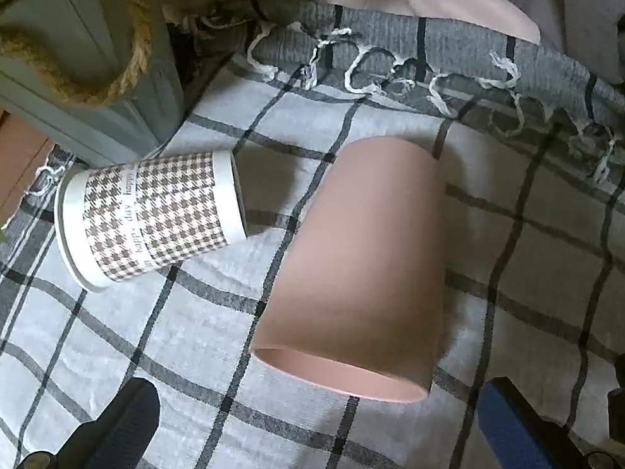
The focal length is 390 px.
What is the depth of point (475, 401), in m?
0.17
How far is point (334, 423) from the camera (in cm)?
18.0
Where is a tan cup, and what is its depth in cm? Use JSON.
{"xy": [352, 319], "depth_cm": 12.6}
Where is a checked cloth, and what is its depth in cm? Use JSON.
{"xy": [560, 259], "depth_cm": 19.3}
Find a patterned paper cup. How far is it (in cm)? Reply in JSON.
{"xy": [127, 221], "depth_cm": 17.1}
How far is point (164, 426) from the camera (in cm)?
18.6
